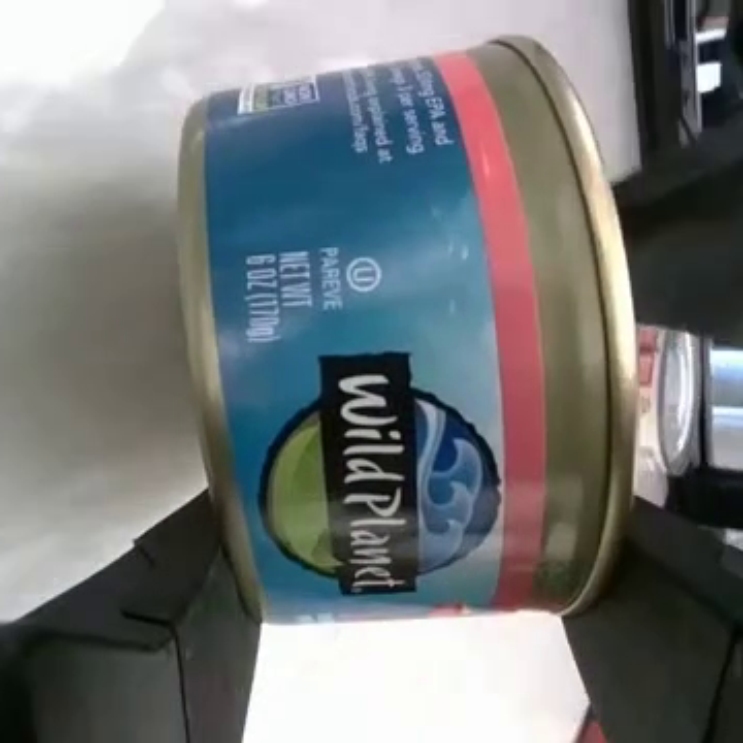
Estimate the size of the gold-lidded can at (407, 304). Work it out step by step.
Real size ~ 6.5 cm
Edge pixels: (375, 66), (449, 612)
Apparent size = sqrt((449 - 375)**2 + (612 - 66)**2) = 551 px
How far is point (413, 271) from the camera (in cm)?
6.6
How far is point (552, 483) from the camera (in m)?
0.07
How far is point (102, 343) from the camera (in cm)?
11.6
